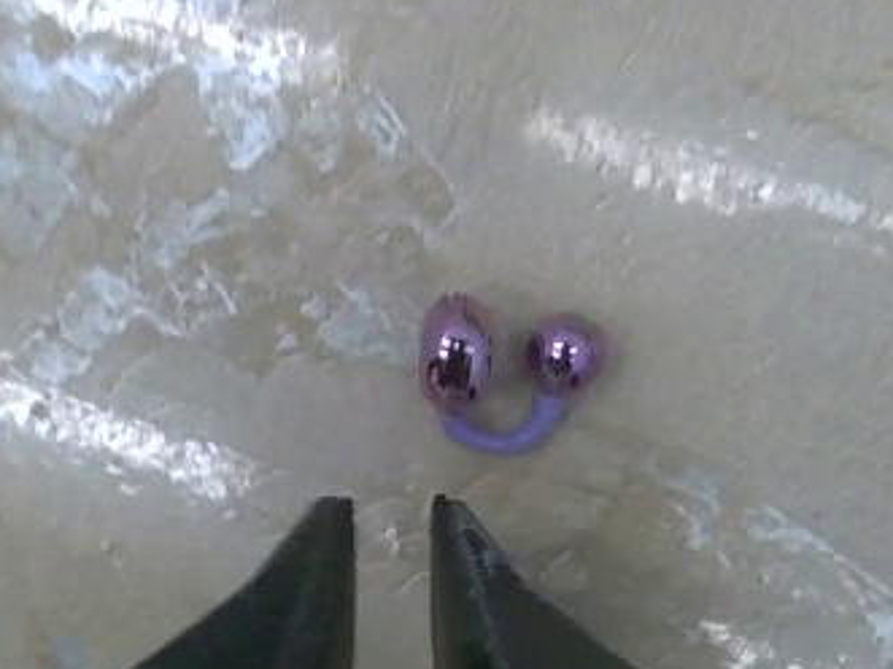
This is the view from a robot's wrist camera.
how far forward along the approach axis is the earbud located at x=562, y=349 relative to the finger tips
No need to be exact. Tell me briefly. About 0.03 m along the axis.
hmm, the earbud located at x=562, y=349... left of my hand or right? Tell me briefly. Should be right.
